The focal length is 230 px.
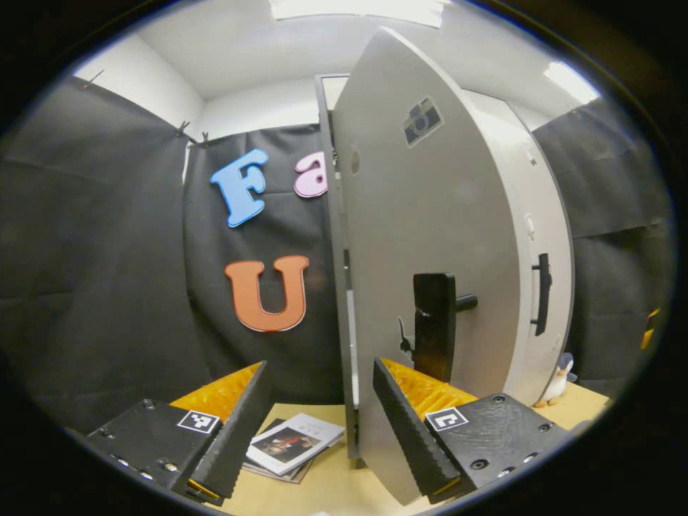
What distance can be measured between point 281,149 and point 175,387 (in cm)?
108.7

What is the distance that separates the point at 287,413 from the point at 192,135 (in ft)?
4.449

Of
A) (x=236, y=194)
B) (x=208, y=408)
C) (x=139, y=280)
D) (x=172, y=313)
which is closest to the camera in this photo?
(x=208, y=408)

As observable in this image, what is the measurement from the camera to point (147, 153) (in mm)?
478

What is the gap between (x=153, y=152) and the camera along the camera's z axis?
19.88 inches

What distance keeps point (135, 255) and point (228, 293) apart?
0.379 metres

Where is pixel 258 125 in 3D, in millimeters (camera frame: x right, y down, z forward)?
(-392, -726, 871)

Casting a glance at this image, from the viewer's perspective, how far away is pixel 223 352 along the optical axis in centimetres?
73.6

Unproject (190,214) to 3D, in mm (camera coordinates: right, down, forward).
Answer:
(-588, -196, 731)

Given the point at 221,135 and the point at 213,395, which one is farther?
the point at 221,135

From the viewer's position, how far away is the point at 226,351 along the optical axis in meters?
0.738

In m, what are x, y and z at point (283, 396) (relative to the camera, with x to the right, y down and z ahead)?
(-0.233, 0.645, 0.752)

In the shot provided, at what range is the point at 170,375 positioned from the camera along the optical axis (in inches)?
19.49

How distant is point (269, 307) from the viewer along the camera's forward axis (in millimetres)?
775

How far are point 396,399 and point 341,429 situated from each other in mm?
565

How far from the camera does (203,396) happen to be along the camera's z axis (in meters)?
0.077

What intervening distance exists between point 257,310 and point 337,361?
36.9 cm

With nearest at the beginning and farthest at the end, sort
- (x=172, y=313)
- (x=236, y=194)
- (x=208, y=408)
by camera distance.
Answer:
1. (x=208, y=408)
2. (x=172, y=313)
3. (x=236, y=194)

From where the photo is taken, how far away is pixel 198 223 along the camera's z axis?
736mm

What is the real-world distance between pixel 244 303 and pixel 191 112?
4.756 ft

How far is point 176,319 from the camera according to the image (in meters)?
0.603

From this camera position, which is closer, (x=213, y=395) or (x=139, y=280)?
(x=213, y=395)
